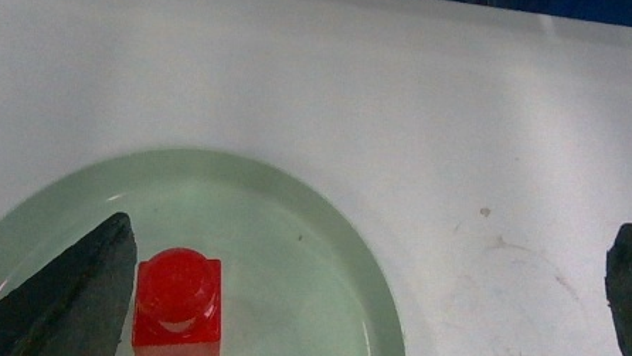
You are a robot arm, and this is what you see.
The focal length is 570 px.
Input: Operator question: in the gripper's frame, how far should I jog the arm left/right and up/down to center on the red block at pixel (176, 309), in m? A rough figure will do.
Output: left by 0.06; down by 0.08
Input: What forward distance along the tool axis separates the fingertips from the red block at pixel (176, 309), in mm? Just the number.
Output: 54
